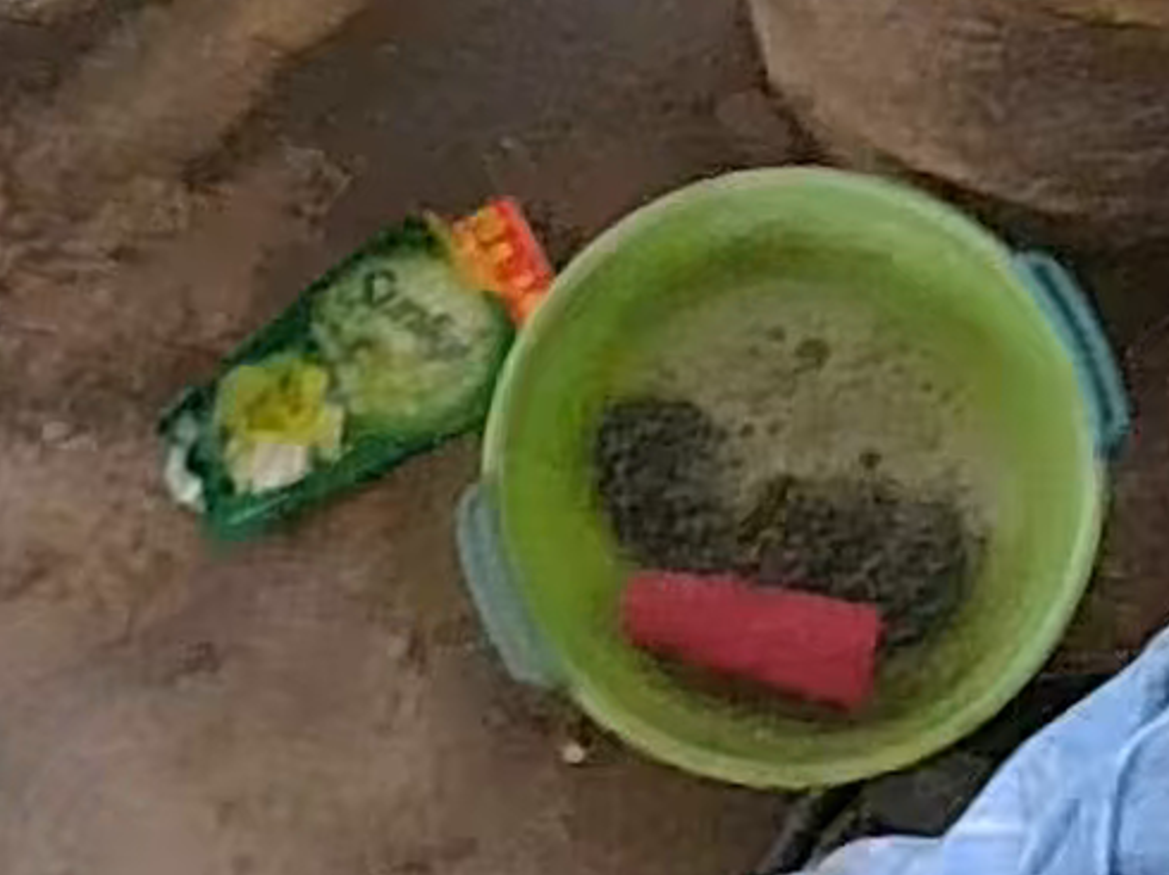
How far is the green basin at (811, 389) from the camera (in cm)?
67.3
